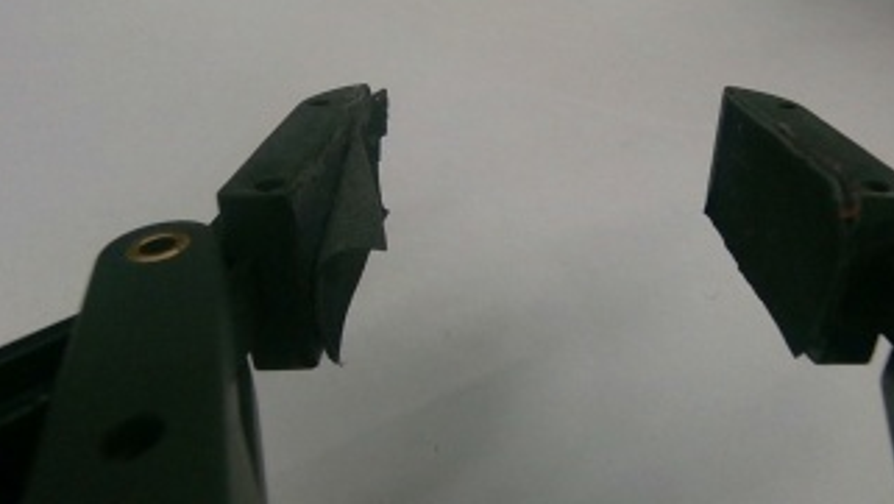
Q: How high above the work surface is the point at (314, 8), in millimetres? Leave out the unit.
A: 0
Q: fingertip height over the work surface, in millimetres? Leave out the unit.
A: 54
